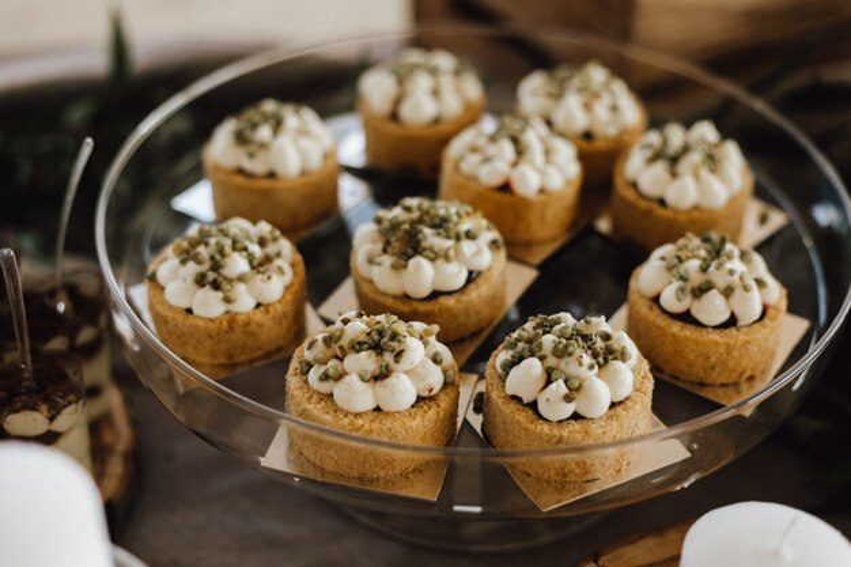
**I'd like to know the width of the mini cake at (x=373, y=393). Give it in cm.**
about 6.7 centimetres

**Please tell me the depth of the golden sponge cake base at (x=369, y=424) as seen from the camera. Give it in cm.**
about 59.7 centimetres

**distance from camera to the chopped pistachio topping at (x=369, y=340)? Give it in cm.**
about 61.1 centimetres

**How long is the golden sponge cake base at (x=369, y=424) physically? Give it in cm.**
about 6.5 centimetres

